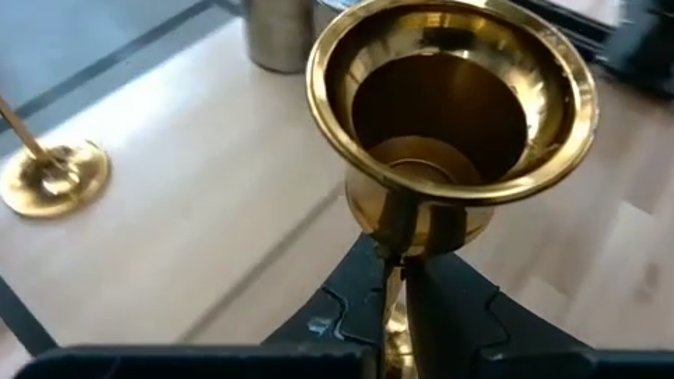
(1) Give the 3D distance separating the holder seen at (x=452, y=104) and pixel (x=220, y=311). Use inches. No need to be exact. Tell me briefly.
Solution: approx 9 inches
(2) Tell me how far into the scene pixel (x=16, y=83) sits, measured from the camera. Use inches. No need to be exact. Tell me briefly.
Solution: 73 inches from the camera.
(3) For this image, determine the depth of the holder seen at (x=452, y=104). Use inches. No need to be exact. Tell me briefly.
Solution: 4 inches.
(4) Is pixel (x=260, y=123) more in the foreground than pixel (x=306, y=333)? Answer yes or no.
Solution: No.
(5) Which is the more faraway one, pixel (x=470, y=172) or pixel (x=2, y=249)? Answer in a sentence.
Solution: I think pixel (x=2, y=249).
